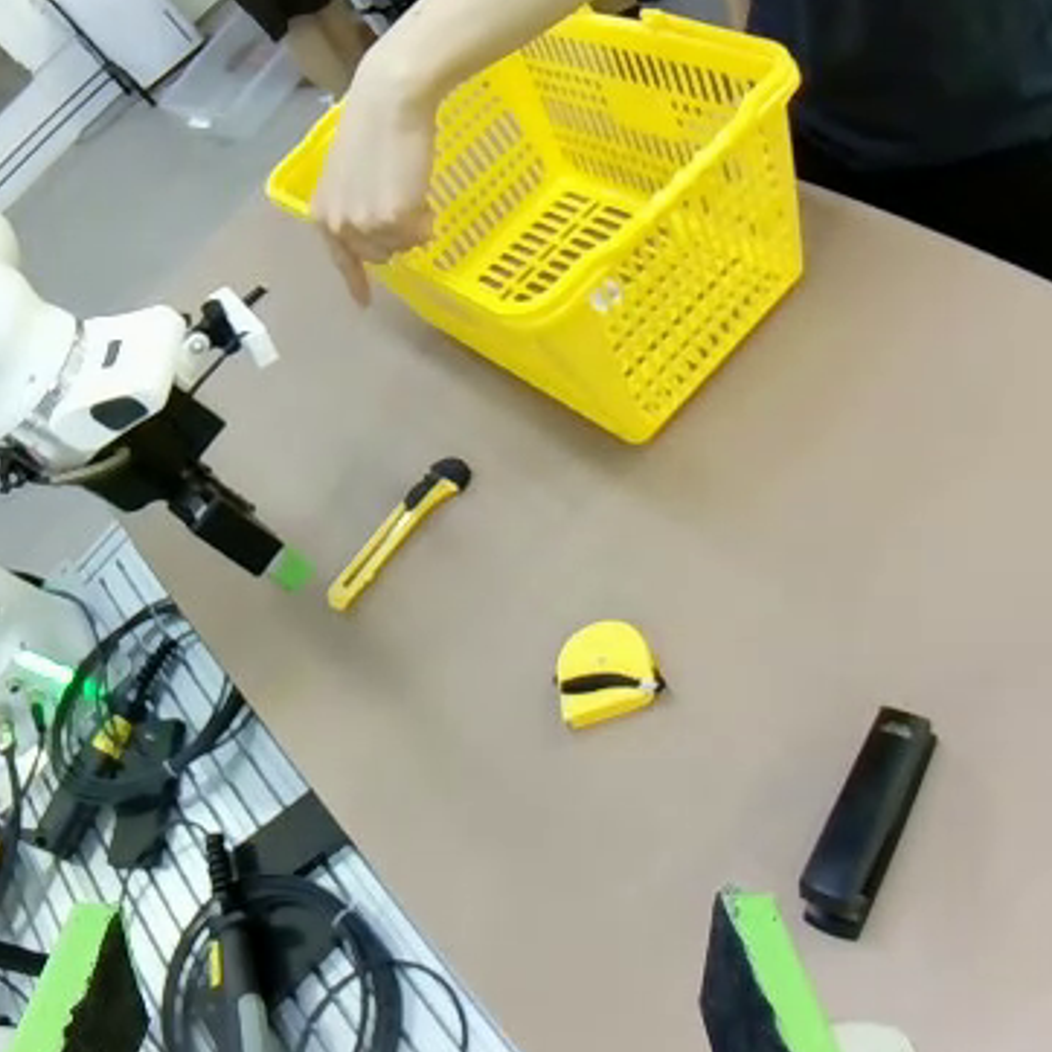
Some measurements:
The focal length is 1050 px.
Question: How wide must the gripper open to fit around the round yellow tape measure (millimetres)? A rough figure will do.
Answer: 64

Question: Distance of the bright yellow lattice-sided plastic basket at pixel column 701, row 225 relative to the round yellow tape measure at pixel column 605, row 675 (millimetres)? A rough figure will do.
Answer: 279

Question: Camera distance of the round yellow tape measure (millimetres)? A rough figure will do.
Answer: 624

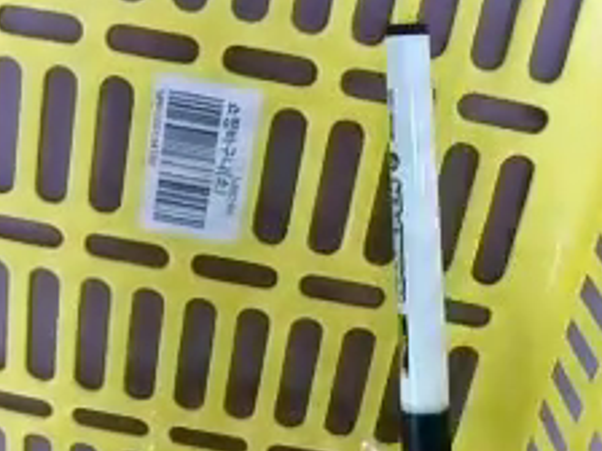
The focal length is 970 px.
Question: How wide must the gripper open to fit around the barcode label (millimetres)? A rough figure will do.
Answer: 24

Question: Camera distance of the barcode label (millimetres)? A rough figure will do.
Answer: 228

